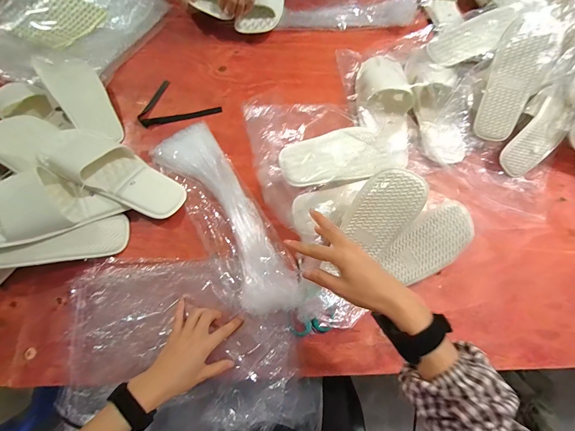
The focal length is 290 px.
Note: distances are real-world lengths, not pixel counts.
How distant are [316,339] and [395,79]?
0.558 metres

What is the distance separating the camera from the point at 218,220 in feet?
1.818

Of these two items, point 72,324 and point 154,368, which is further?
point 72,324

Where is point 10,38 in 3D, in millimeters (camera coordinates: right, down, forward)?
(-642, -412, 668)

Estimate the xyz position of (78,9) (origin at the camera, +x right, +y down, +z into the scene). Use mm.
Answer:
(-511, -503, 703)

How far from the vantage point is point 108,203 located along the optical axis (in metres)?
0.541

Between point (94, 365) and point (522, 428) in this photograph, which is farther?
point (94, 365)

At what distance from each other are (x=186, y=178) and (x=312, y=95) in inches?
14.00

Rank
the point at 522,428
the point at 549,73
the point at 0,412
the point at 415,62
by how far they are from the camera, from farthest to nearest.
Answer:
the point at 0,412 > the point at 415,62 > the point at 549,73 > the point at 522,428

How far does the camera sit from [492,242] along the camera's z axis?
562 millimetres

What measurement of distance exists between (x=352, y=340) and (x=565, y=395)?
99.1 centimetres

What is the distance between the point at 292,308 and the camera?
478mm

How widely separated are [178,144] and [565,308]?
799 millimetres

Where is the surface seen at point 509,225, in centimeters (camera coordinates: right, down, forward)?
(44.4, 2.0, 57.6)

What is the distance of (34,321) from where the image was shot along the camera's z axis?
0.501m

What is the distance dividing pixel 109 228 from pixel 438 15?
91.0 cm

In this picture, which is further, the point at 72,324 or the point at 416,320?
the point at 72,324

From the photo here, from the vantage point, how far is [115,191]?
53.8 cm

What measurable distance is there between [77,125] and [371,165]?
0.587 m

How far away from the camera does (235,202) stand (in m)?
0.551

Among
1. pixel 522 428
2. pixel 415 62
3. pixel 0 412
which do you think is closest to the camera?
pixel 522 428

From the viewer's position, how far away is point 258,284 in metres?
0.501

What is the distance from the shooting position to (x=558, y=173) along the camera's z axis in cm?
60.5
